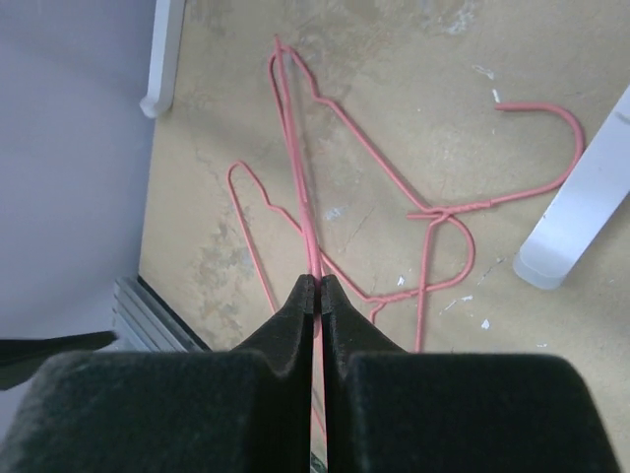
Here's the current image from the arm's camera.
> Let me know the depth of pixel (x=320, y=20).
33.4 cm from the camera.
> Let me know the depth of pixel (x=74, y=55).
46.3 cm from the camera.
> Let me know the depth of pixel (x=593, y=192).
21.1 cm from the camera.
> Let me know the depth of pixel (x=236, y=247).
44.8 cm from the camera.
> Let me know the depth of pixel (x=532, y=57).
23.8 cm from the camera.
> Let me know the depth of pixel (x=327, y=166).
35.0 cm from the camera.
